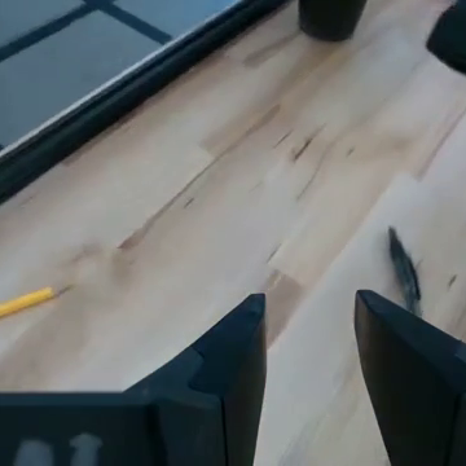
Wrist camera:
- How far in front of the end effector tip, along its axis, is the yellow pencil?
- ~14.0 cm
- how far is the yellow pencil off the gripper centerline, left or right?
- left 17.9 cm
